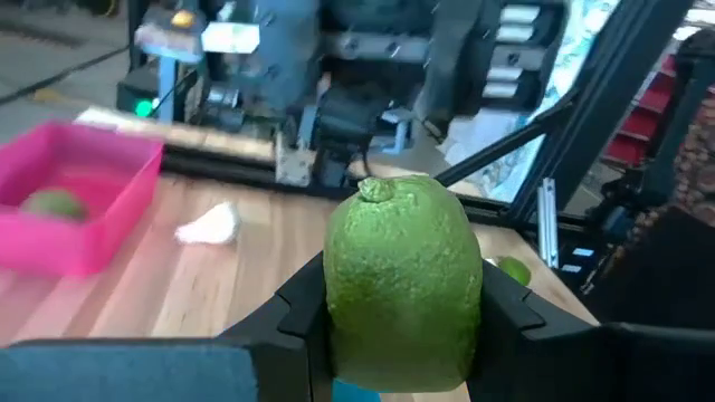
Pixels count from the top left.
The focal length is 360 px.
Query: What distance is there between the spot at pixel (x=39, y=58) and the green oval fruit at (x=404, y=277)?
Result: about 4113 millimeters
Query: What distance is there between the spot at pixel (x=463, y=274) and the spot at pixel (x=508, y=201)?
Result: about 670 millimeters
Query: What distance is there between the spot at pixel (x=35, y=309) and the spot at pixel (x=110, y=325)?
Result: about 58 millimeters
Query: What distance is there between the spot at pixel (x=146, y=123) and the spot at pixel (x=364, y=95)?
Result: about 548 millimeters
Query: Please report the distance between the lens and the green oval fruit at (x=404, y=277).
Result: about 71 millimeters
